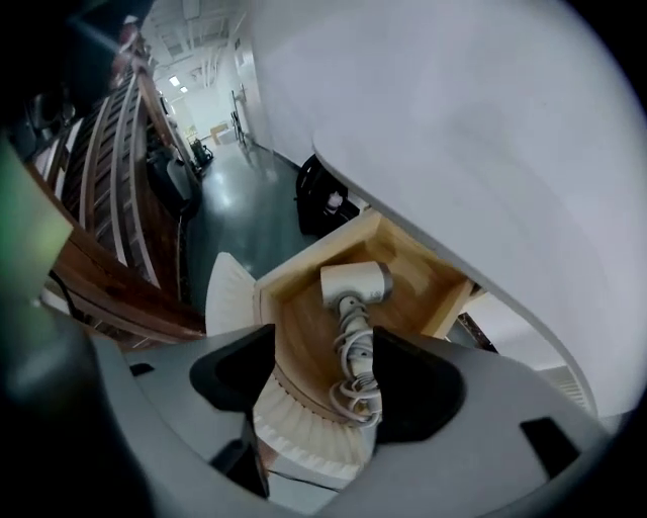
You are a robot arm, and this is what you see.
Depth-wise, the surface at (219, 180) or the surface at (206, 279): which comes first?

The surface at (206, 279) is closer to the camera.

How far is the surface at (244, 168) from where the picture was taken (metres)?

I'd estimate 2.08 meters.

Taking depth into account, what's the distance between the surface at (219, 180) and the surface at (224, 239) (metres)?

Looks like 1.36 meters.

